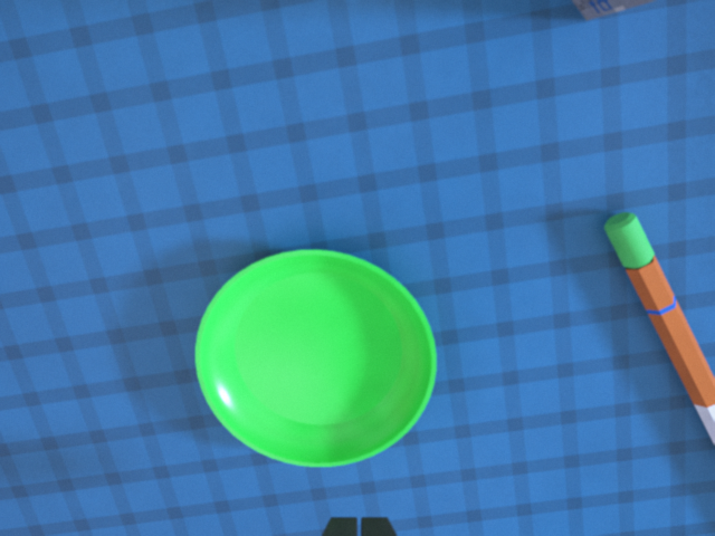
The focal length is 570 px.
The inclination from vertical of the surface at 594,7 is 0°.
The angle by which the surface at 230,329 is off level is 33°.
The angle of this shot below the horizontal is 72°.
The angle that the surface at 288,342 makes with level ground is 0°.
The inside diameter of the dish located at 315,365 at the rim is 0.06 metres.
